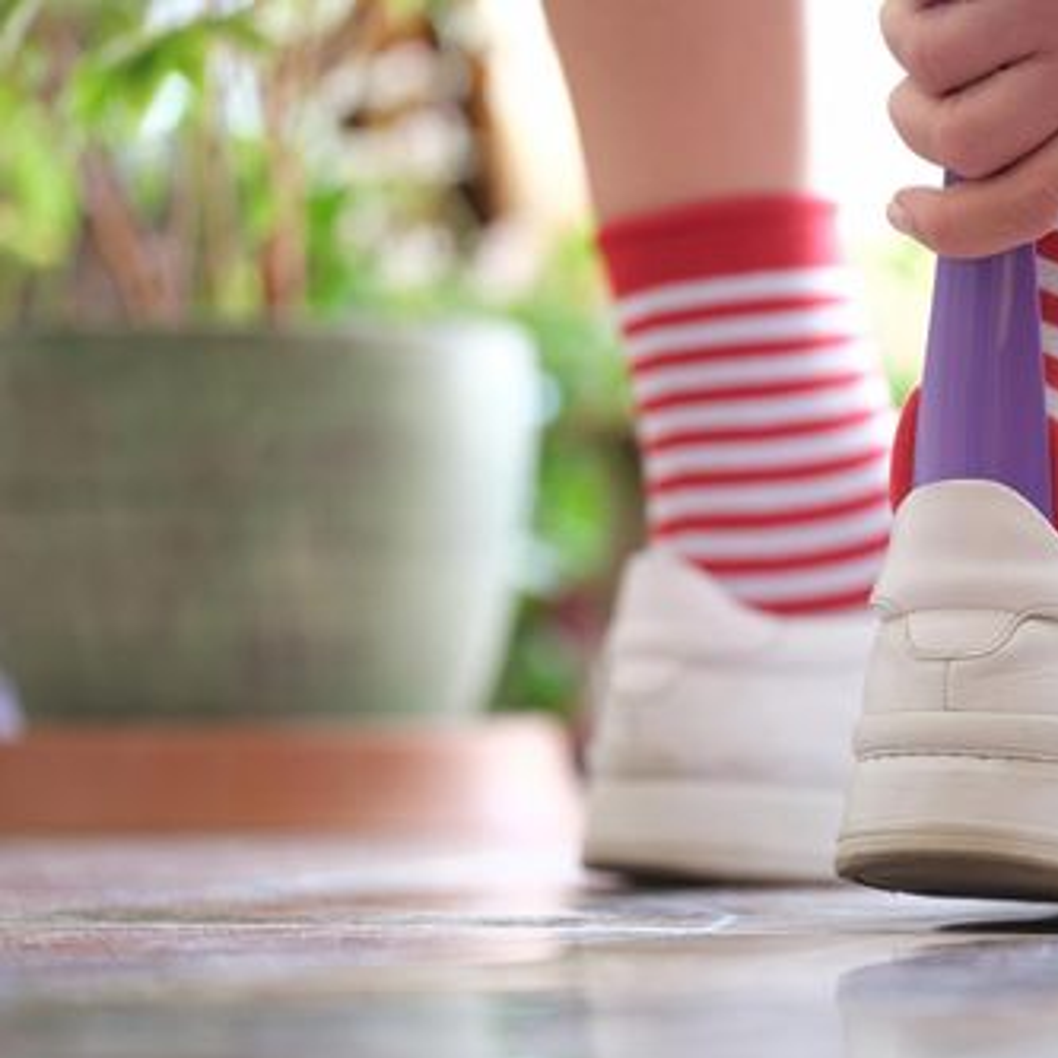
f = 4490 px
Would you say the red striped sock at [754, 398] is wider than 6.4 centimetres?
Yes.
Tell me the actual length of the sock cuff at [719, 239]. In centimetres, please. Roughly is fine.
8 centimetres.
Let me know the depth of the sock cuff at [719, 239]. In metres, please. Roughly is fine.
1.54 metres.
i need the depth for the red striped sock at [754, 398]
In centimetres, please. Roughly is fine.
153 centimetres.
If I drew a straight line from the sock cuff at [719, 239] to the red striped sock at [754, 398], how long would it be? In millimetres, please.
57 millimetres.
